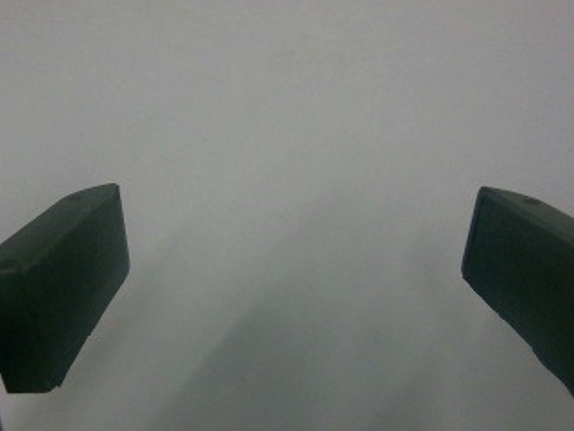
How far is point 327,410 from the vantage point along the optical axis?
4.27 inches

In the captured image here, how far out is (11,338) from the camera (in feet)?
0.203

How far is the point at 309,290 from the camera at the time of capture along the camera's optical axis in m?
0.129

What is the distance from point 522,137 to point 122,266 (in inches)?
6.07

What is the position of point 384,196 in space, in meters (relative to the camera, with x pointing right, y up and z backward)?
(0.036, 0.007, -0.148)

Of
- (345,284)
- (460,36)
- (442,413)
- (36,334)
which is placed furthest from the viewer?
(460,36)

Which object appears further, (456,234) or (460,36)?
(460,36)

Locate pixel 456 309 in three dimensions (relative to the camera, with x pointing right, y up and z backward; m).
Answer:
(0.052, -0.029, -0.121)

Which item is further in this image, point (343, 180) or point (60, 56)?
point (60, 56)

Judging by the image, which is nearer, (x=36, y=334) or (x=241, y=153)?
(x=36, y=334)

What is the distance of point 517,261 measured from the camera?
3.24 inches

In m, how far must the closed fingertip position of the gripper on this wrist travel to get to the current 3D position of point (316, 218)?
0.034

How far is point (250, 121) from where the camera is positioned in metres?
0.180

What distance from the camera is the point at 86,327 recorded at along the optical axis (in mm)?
77

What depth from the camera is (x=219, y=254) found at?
14.0 centimetres

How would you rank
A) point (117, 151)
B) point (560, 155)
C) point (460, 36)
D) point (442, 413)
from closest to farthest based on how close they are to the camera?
point (442, 413) → point (560, 155) → point (117, 151) → point (460, 36)

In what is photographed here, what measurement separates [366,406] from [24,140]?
0.645 feet

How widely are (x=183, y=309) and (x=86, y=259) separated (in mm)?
57

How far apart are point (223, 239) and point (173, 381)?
0.051 m

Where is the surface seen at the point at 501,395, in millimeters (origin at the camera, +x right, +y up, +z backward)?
(58, -49, -107)

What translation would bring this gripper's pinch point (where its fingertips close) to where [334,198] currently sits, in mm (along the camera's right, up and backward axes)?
(13, 9, -37)

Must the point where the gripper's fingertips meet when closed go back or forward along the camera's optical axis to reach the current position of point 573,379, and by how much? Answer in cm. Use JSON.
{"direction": "back", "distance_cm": 4.1}

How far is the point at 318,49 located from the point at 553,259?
166 mm

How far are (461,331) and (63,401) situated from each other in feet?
0.402

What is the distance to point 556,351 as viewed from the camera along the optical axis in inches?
2.92

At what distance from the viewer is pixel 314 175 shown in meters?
0.157

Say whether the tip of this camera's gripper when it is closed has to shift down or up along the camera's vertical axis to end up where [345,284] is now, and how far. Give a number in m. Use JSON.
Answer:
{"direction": "down", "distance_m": 0.021}
